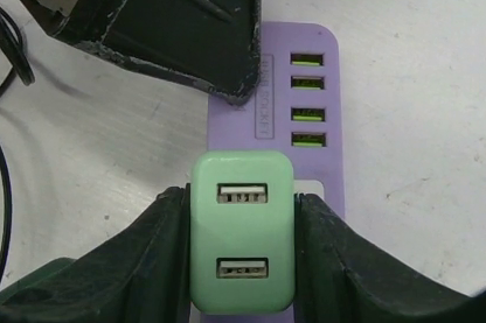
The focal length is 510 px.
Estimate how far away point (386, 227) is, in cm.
20.6
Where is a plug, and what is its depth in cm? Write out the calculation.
Pixel: (242, 209)
Endpoints: (242, 152), (242, 314)
Size in pixels = 314 - 152 = 162 px
Actual size ≈ 3.8 cm
Depth = focal length * actual size / size in pixels = 510 * 3.8 / 162 = 12.0 cm
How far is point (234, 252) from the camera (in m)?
0.120
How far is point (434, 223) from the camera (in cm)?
20.8
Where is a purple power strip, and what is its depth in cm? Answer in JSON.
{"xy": [256, 126], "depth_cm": 18.2}
